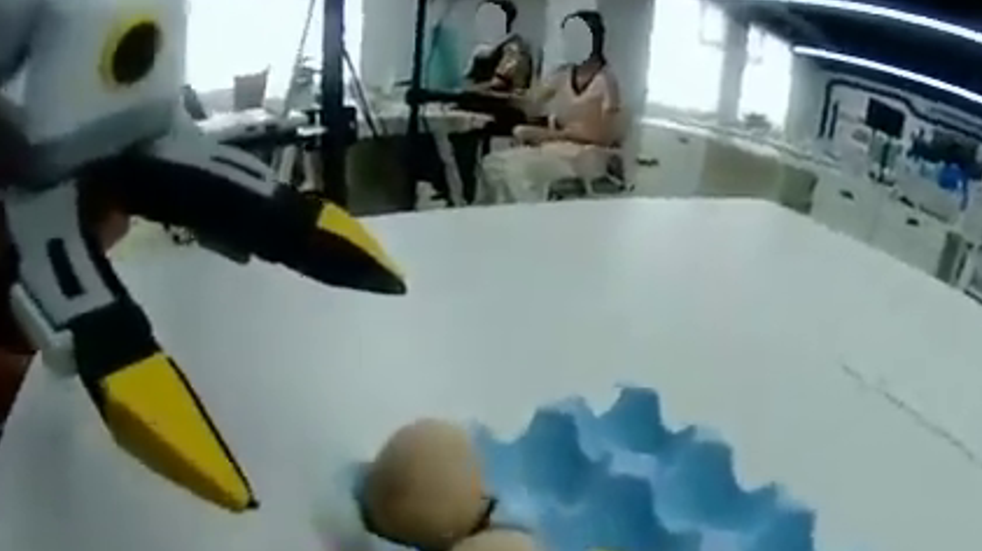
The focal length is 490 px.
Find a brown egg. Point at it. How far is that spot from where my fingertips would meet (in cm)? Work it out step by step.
Where the fingertips would meet: pixel (537, 530), depth: about 12.8 cm
Brown egg: pixel (425, 486), depth: about 14.6 cm
Forward = object depth - fingertip depth = 14.6 - 12.8 = 1.8 cm
Right of the fingertips: about -3.3 cm
Down from the fingertips: about -0.7 cm
Total distance = sqrt(forward^2 + right^2 + down^2) = sqrt(1.8^2 + (-3.3)^2 + (-0.7)^2) = 3.8 cm
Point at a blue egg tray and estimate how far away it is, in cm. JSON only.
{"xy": [616, 482], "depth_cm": 16.8}
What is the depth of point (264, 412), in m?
0.235
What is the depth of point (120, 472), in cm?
17.7
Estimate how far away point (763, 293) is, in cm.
44.4
